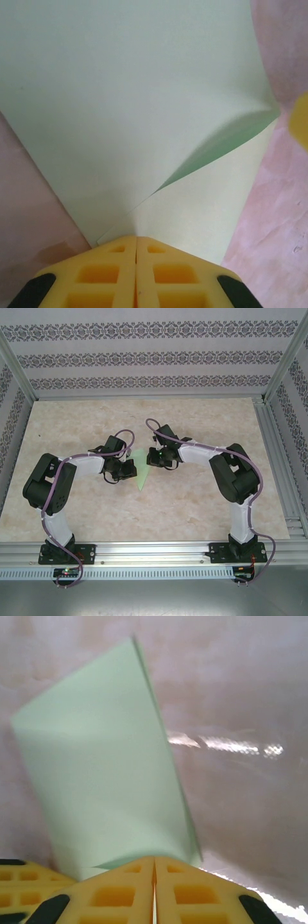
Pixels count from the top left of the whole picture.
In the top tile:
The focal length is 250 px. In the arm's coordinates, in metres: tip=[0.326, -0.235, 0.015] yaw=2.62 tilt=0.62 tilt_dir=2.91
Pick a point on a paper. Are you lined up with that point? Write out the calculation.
Paper: at (120, 96)
Spot straight below the gripper: (134, 245)
Offset right in the picture: about -0.006 m
Offset up in the picture: about 0.055 m
Picture right, in the arm's axes = (cos(yaw), sin(yaw)) = (cos(2.62), sin(2.62)) = (-0.867, 0.498)
Picture up, in the arm's axes = (-sin(yaw), cos(yaw)) = (-0.498, -0.867)
Move = offset right * picture right + offset up * picture up = -0.006 * (-0.867, 0.498) + 0.055 * (-0.498, -0.867) = (-0.022, -0.051) m
Target = tip + move = (0.326, -0.235) + (-0.022, -0.051) = (0.304, -0.286) m
Distance to move = sqrt((-0.022)^2 + (-0.051)^2) = 0.056 m
Lined up (within 0.02 m)? 0.056 >= 0.02, so no
